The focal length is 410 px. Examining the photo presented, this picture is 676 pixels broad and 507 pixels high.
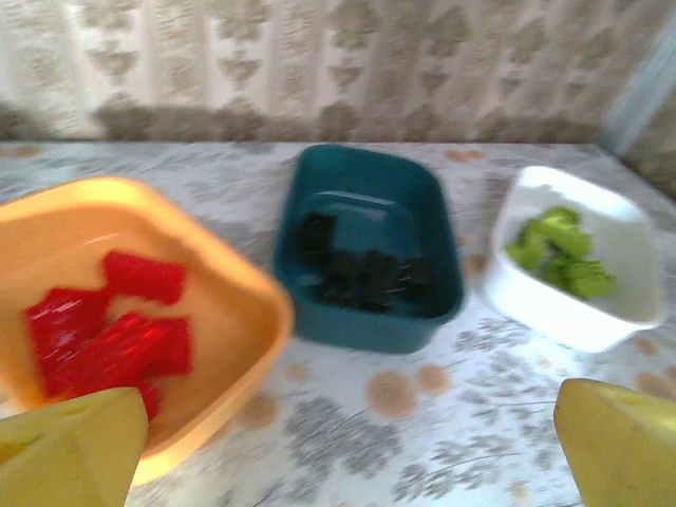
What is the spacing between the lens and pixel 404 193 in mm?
497

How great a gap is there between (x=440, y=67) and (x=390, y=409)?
0.494 m

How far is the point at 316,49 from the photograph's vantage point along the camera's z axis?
52.6 centimetres

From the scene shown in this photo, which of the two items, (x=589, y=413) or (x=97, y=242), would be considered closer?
(x=589, y=413)

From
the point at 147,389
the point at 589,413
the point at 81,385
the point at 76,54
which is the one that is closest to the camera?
the point at 589,413

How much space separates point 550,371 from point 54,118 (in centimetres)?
61.2

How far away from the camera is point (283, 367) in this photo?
0.333m

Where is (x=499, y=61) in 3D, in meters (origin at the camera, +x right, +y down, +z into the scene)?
(0.240, -0.293, 0.621)

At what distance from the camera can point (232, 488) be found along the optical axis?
0.264 meters

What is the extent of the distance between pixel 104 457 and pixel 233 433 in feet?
0.745

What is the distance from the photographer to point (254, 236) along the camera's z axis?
436 mm

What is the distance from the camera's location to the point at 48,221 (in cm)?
34.4

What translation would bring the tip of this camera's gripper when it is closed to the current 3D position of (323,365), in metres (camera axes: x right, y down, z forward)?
(-0.017, 0.058, 0.247)

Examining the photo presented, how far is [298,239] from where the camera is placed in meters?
0.409

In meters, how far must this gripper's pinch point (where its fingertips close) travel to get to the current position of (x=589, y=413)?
0.049

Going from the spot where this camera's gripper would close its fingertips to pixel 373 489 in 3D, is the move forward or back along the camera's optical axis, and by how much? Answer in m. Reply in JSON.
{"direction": "forward", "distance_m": 0.185}

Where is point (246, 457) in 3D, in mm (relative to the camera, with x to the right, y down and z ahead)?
(-65, 139, 279)

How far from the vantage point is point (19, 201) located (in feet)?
1.053

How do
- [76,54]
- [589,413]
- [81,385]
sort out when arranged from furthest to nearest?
[76,54]
[81,385]
[589,413]

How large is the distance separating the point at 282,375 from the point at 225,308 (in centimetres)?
7.6

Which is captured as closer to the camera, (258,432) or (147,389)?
(147,389)

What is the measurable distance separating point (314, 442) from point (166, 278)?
174 mm

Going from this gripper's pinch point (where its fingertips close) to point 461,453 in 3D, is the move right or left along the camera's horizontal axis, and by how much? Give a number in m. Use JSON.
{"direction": "right", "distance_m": 0.088}

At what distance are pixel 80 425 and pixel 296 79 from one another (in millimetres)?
539

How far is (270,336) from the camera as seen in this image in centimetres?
31.6

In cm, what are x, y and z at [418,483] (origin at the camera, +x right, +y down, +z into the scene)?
(5.4, 16.1, 28.7)
